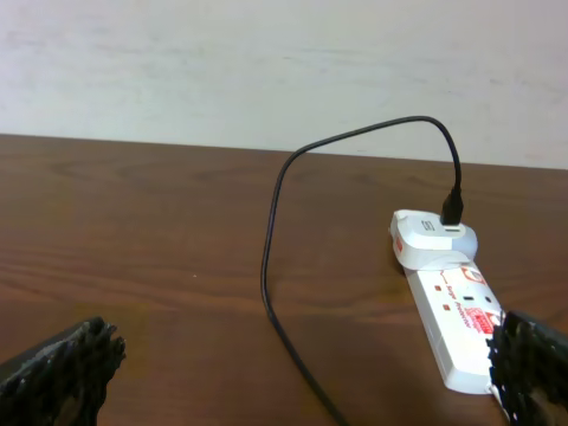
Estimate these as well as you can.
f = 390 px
[request] Which lies at the greater depth: the spot at pixel (239, 288) or the spot at pixel (186, 233)?
a) the spot at pixel (239, 288)
b) the spot at pixel (186, 233)
[reply] b
[request] Which lies at the greater depth: the spot at pixel (241, 352) or the spot at pixel (342, 186)?
a) the spot at pixel (342, 186)
b) the spot at pixel (241, 352)
[reply] a
[request] Which lies at the greater depth: the spot at pixel (265, 330) or the spot at pixel (167, 109)?
a) the spot at pixel (265, 330)
b) the spot at pixel (167, 109)
[reply] b
[request] distance from camera to the spot at pixel (298, 146)?
a) 127.3 centimetres
b) 59.8 centimetres
[reply] b
[request] How far does the spot at pixel (241, 352) sit from the spot at pixel (265, 330)?
a) 2.6 centimetres
b) 9.7 centimetres
c) 5.0 centimetres
[reply] a
[request] Estimate how far the spot at pixel (167, 109) lies from the spot at pixel (342, 186) in the physical scene.
a) 13.2 centimetres
b) 29.0 centimetres
c) 6.0 centimetres
d) 63.6 centimetres
[reply] b
